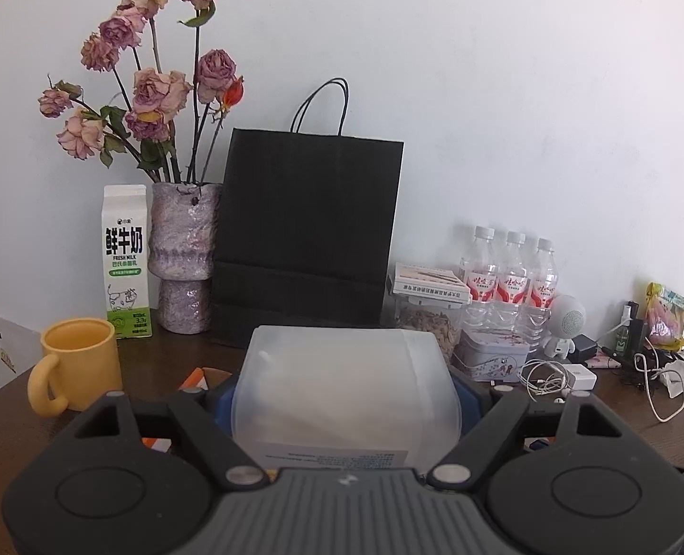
**What is the distance between the camera and the milk carton seen at (x=126, y=262)?**
456 mm.

**If I'm looking through this camera, how far away is point (x=367, y=301)?**
498 mm.

**When you look at this photo, can you tell me which of the two, the yellow mug seen at (x=79, y=364) or point (x=477, y=165), is positioned farther away from the camera that took it?**
Point (x=477, y=165).

**Point (x=535, y=247) — depth?**
570 mm.

**Which is the more distant of point (x=100, y=305) and point (x=536, y=274)?**
Point (x=100, y=305).

**So how far away from us is point (x=231, y=289) in this picture?**
513 mm.

